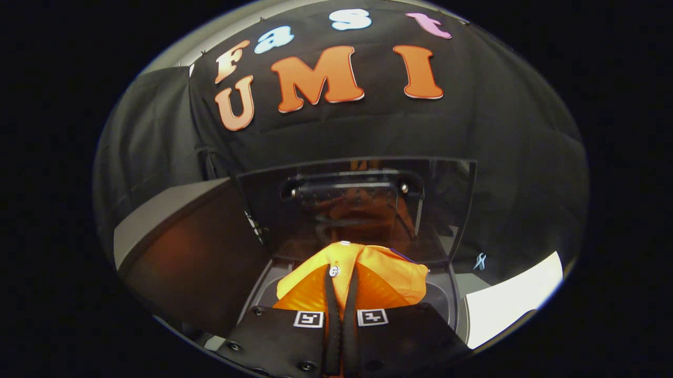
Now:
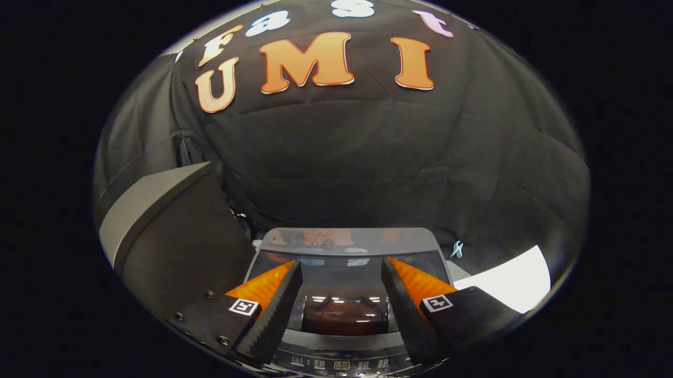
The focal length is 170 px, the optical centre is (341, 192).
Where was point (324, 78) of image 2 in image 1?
[336, 95]
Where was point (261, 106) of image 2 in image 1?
[280, 124]
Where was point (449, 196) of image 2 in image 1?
[471, 207]
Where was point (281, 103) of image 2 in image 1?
[298, 121]
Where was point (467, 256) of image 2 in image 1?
[489, 268]
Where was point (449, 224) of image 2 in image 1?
[473, 237]
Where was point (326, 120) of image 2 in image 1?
[343, 136]
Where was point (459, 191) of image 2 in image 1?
[480, 201]
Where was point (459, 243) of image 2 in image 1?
[482, 255]
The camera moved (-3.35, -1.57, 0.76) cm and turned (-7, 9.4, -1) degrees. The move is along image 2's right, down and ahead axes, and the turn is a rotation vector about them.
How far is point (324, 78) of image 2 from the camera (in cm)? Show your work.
Same point in image 1: (336, 95)
Lens distortion: too large to triangulate
Estimated depth ~ 48.0 cm
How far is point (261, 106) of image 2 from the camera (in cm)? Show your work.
Same point in image 1: (280, 124)
Lens distortion: too large to triangulate
Estimated depth ~ 55.4 cm
